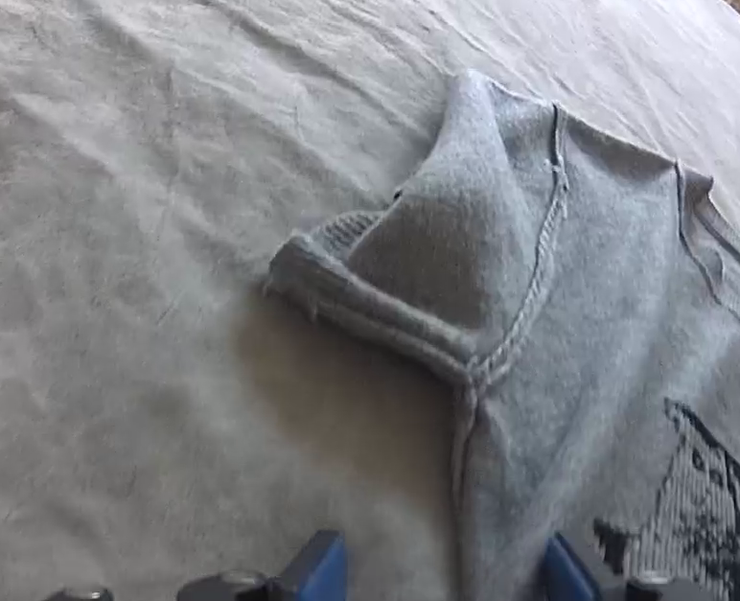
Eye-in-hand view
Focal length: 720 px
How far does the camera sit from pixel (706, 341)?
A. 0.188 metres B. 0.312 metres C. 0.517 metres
B. 0.312 metres
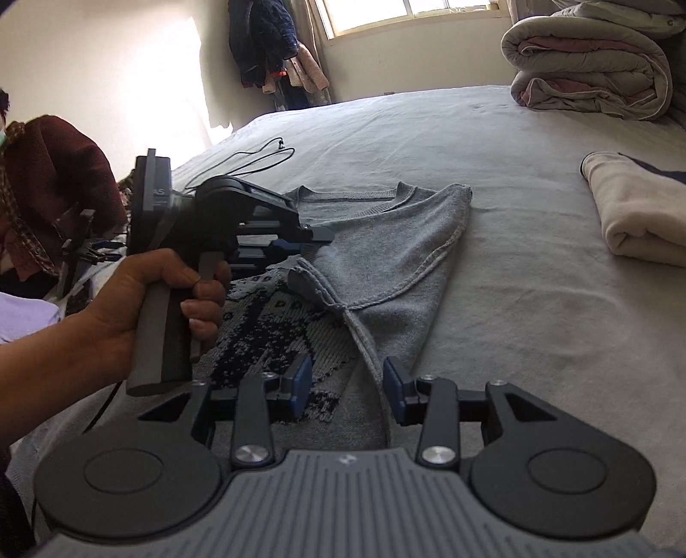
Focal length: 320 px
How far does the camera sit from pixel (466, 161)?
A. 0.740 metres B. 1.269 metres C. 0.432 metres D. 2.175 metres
C. 0.432 metres
